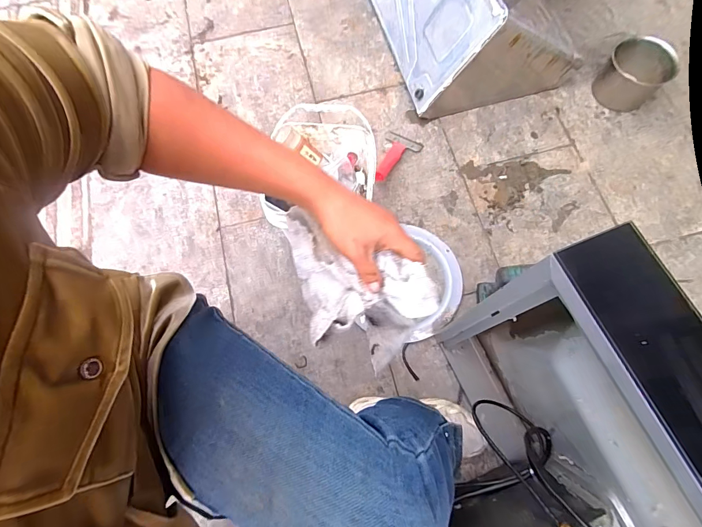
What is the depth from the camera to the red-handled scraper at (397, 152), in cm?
90.7
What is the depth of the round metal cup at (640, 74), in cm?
98.1
